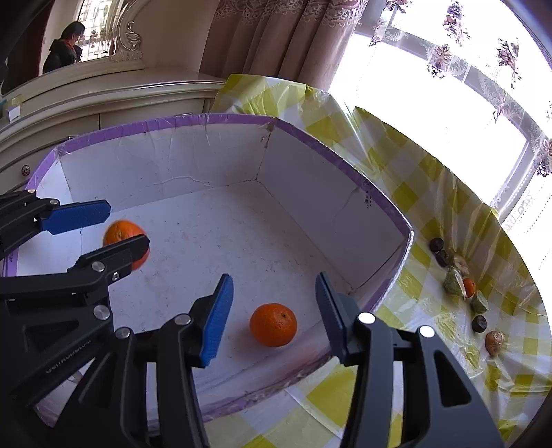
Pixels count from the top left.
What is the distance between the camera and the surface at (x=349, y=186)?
23.9 cm

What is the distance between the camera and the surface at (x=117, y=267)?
8.8 cm

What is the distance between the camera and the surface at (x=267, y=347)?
18.0 cm

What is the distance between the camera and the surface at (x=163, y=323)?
16.5 cm

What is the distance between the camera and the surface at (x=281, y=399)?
14.5 cm

